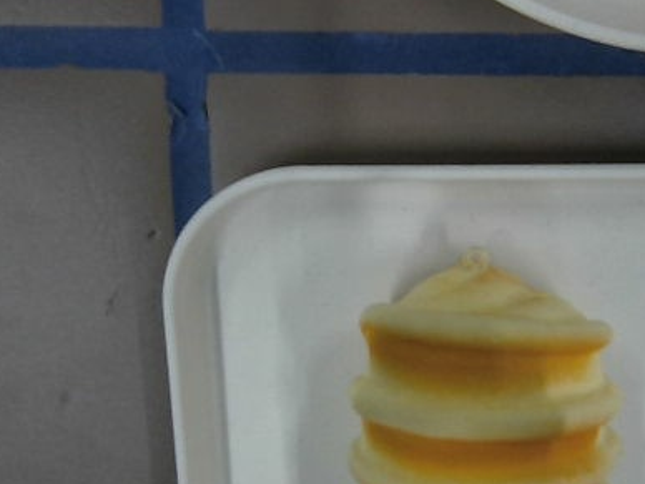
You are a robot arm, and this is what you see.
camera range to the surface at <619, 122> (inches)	7
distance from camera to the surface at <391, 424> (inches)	7
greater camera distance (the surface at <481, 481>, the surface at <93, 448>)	surface at <93, 448>
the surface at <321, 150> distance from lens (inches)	8
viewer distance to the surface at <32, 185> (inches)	8
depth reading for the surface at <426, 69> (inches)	7
